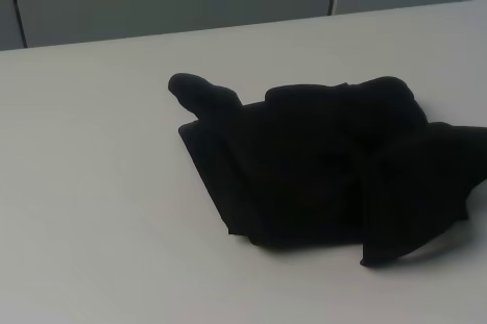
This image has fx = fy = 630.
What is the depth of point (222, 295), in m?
0.471
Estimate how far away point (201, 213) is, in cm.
52.4
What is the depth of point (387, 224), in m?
0.462
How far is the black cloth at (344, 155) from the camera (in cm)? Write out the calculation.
Real size ≈ 13.2 cm
Endpoints: (343, 241), (345, 84)
Size in pixels = √((345 - 343)² + (241 - 84)²) = 157 px
Depth = focal length × real size / size in pixels = 630 × 13.2 / 157 = 53.0 cm
